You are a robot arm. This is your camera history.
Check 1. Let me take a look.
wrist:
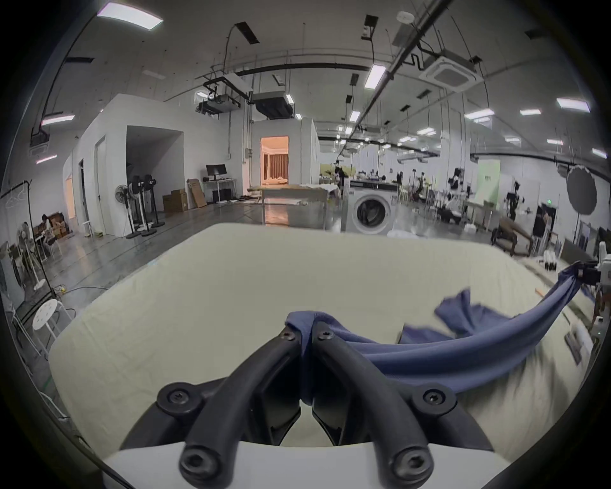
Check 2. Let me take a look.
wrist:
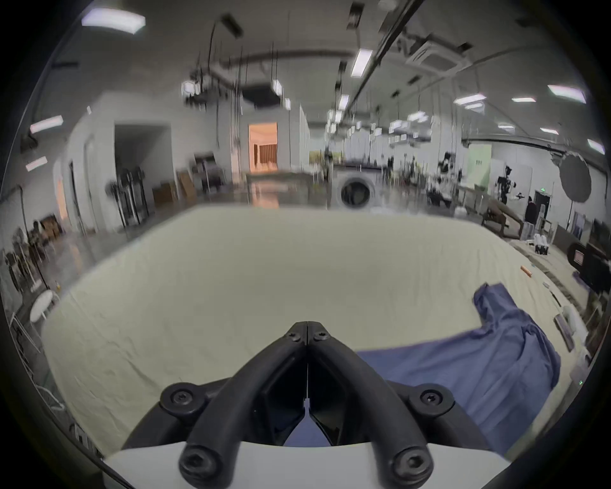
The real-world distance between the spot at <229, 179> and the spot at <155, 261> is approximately 6.53 metres.
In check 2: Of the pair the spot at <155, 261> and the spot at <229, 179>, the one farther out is the spot at <229, 179>.
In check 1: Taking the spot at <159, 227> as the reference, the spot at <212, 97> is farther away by 0.87 metres.
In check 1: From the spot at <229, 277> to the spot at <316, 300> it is 0.28 metres.
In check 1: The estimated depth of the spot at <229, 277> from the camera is 0.52 metres.
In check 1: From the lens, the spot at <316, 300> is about 0.45 metres away.
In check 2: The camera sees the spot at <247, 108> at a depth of 5.43 metres.
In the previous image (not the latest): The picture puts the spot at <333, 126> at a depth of 7.41 metres.
